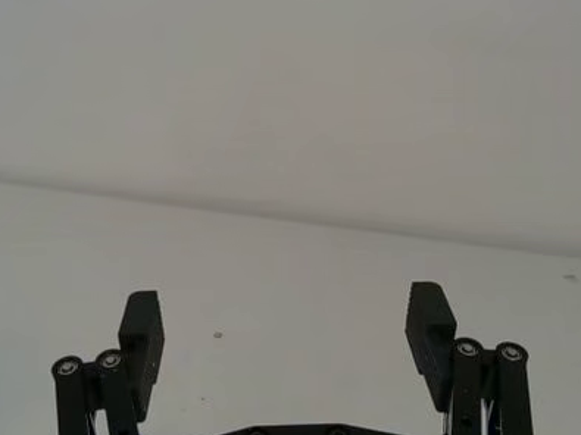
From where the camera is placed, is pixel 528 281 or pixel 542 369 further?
pixel 528 281

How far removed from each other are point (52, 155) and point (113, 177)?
0.059 meters

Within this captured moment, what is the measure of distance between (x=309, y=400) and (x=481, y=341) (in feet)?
0.384

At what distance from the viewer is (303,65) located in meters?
0.417

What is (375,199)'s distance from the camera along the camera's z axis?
458 millimetres

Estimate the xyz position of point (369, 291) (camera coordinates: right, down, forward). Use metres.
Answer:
(0.052, 0.049, 0.380)

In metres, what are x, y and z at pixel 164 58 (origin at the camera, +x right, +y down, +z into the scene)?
(-0.095, -0.120, 0.433)

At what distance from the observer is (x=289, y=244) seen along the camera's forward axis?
42.2 centimetres

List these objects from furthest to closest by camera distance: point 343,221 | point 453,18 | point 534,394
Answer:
point 343,221
point 453,18
point 534,394

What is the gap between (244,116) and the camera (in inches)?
17.50

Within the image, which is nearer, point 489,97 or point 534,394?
point 534,394

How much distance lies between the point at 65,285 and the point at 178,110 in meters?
0.164

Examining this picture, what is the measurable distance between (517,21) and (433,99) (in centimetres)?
7.1

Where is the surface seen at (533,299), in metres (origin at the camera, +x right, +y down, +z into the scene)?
(0.160, 0.054, 0.387)

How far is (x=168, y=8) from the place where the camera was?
0.414m

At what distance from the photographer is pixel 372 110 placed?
0.424m

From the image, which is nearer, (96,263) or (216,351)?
(216,351)

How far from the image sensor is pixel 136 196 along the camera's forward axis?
19.70 inches

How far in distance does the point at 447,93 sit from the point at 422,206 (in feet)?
0.298

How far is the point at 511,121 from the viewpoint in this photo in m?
0.410

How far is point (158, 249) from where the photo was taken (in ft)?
1.336

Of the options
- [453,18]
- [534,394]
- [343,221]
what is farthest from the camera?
[343,221]

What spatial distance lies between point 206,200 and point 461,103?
0.215 meters
